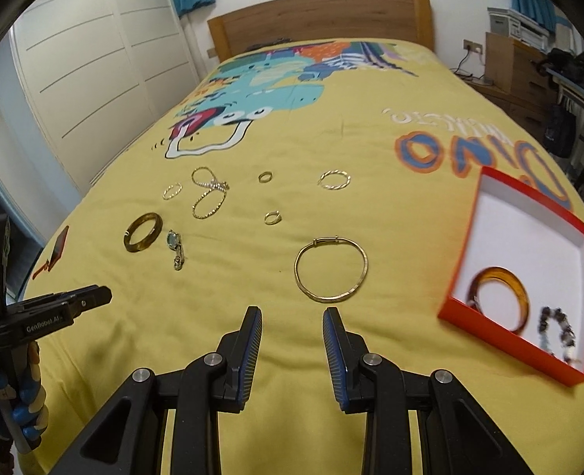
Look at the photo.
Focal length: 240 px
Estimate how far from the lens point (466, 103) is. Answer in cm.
It's 46.1 cm away.

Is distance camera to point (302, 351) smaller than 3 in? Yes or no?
no

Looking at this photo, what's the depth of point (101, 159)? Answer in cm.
Estimated at 92.1 cm.

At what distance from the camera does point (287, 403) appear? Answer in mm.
Somewhere near 150 mm.

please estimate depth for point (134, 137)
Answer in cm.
About 111.6 cm.

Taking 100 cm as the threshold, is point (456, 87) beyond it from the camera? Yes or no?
no

